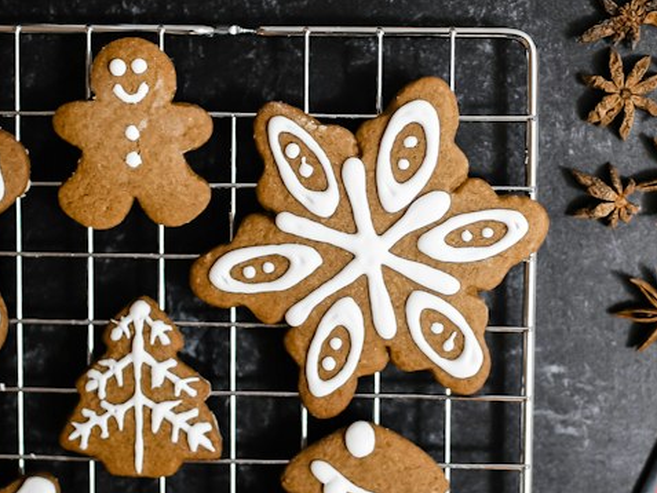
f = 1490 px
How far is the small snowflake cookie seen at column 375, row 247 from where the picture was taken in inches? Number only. 15.6
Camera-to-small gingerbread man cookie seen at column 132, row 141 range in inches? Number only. 15.5
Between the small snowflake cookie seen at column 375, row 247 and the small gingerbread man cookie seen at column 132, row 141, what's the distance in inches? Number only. 2.7
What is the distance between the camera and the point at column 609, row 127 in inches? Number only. 16.0
